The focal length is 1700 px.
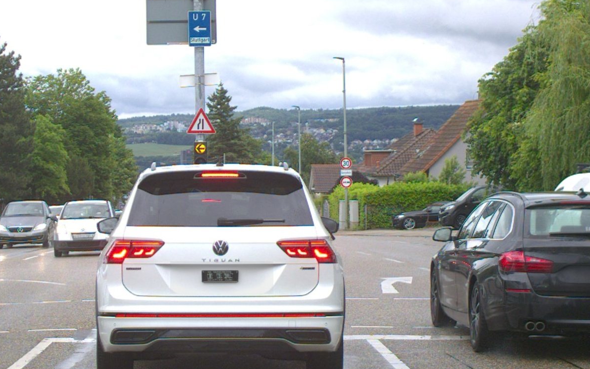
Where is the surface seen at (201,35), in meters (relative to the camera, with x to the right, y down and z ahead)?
(-2.62, -4.17, 47.81)

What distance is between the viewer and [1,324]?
19.1m

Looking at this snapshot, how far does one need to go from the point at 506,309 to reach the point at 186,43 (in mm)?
34468

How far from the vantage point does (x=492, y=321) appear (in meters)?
15.3

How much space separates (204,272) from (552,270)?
3.69 m

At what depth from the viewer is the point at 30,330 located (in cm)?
1834

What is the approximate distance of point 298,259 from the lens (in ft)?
38.4

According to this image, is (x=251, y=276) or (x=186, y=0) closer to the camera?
(x=251, y=276)

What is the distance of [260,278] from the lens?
38.4ft

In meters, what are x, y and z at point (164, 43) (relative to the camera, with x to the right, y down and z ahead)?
(-3.70, -3.98, 48.33)

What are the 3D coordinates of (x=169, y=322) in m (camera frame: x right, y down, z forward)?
(-0.86, 0.94, 11.61)

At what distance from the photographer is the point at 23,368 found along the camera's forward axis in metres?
14.0

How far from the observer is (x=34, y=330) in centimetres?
1830

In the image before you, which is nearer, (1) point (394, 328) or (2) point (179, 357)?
(2) point (179, 357)

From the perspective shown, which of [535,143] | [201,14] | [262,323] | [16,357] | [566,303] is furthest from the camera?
[535,143]

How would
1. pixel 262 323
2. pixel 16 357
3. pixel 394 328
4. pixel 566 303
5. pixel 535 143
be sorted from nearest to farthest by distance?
1. pixel 262 323
2. pixel 566 303
3. pixel 16 357
4. pixel 394 328
5. pixel 535 143

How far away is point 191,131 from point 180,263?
36.5 meters

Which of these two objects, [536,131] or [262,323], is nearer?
[262,323]

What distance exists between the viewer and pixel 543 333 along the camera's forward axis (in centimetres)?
1410

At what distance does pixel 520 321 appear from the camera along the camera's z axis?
1414cm

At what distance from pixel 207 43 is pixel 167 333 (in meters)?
36.9

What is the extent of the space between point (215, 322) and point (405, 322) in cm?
773

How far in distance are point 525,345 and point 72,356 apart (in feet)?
14.1
